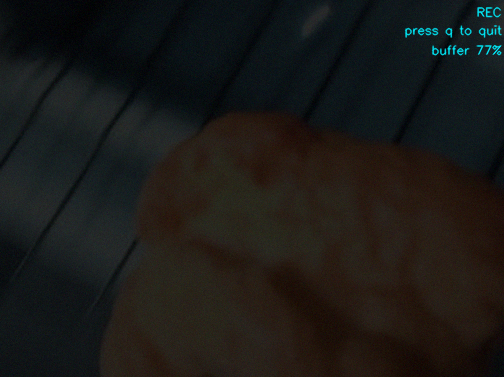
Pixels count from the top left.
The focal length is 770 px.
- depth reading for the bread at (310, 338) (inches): 3.4
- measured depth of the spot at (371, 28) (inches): 10.7
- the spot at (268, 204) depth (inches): 3.8
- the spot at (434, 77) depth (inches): 10.1
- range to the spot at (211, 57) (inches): 11.1
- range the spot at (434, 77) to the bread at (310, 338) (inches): 7.4
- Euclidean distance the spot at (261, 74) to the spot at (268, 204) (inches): 7.1
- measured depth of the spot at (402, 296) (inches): 3.6
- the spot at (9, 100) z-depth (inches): 11.9
